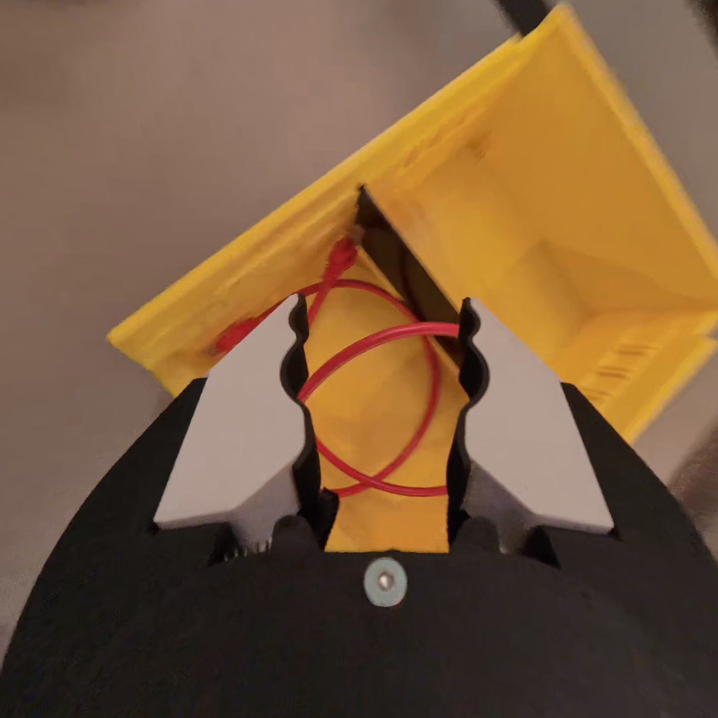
what depth is the black divider at pixel (401, 259) at
0.215 m
Quick one: depth of the yellow bin at pixel (582, 166)?
0.220 m
camera to the spot at (533, 64) distance pls
0.199 m
The spot at (265, 90) closer than the spot at (553, 473)? (Y/N)
N
Which of the spot at (411, 218) and the spot at (419, 264) is at the greater distance from the camera?
the spot at (411, 218)
Let me know the depth of the spot at (339, 4).
0.257 m
Depth reading at the spot at (12, 184)?
0.235 m
Measure how far the yellow bin at pixel (582, 166) and the black divider at pixel (401, 259) are from each other.
0.140 m
